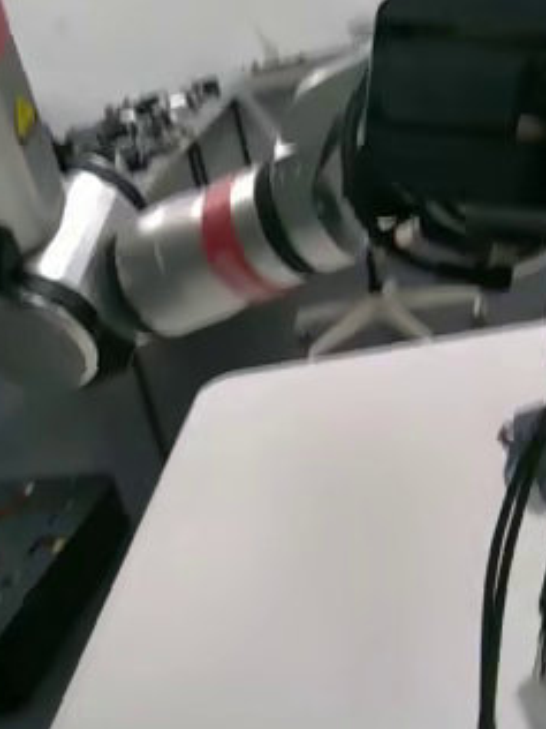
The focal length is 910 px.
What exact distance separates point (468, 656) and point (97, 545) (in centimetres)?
165.3

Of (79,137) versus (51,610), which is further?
(79,137)

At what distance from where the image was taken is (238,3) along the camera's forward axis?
15.537 ft

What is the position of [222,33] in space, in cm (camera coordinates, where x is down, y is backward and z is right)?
(-168.8, -479.8, -26.1)

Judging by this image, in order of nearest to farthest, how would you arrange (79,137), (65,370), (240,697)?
1. (65,370)
2. (240,697)
3. (79,137)

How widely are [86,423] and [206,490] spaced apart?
7.196 feet

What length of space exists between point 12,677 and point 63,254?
1597mm

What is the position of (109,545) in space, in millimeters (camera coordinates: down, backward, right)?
(451, -2219, -406)

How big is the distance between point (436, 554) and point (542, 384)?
1.079 ft

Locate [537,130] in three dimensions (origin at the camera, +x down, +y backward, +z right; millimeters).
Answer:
(-61, -243, 69)

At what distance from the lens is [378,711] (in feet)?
2.006

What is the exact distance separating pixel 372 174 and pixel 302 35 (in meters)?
4.786

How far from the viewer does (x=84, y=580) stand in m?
2.112

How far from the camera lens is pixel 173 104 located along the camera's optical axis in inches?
166.18

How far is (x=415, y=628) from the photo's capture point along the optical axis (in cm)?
68.2

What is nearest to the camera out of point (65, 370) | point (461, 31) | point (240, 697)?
point (461, 31)

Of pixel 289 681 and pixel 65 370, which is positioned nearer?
pixel 65 370

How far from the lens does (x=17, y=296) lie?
0.473 metres

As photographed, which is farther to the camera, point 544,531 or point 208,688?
point 544,531

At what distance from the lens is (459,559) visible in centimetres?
75.1

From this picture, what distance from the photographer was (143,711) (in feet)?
2.185

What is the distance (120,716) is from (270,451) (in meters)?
0.411

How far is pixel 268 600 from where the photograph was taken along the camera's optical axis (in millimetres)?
761
